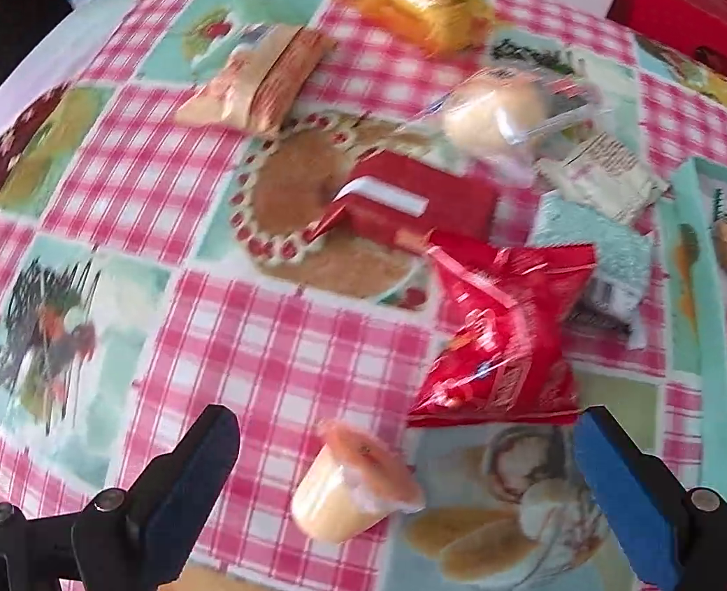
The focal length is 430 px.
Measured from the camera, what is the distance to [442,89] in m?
0.247

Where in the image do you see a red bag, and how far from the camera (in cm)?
[500,328], 14.0 cm

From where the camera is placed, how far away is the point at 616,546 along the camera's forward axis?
0.473 feet

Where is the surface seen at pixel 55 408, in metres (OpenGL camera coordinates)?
(-0.159, -0.057, -0.173)

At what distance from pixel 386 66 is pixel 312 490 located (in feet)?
0.816

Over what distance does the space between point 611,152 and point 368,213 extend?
0.151 meters

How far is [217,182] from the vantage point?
8.58 inches

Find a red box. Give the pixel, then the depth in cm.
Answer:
[420,199], 18.4 cm

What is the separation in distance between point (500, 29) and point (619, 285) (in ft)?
0.716

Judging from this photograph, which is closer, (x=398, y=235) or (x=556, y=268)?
(x=556, y=268)

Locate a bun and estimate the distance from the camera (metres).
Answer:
(492, 110), 0.184 metres

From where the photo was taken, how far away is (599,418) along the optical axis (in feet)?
0.308

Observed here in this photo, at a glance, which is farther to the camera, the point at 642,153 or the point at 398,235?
the point at 642,153

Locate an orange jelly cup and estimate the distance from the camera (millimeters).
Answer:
[352, 482], 125 millimeters

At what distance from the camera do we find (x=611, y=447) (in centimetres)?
8.2

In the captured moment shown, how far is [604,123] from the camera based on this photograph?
0.240 metres

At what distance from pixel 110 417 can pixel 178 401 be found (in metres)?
0.039

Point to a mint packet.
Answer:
(598, 247)

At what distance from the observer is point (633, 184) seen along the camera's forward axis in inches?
7.87

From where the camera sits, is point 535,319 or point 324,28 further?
point 324,28

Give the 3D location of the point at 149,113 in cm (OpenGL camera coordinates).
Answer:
(-14.5, 11.9, -24.4)

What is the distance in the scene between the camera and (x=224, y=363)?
0.596 ft
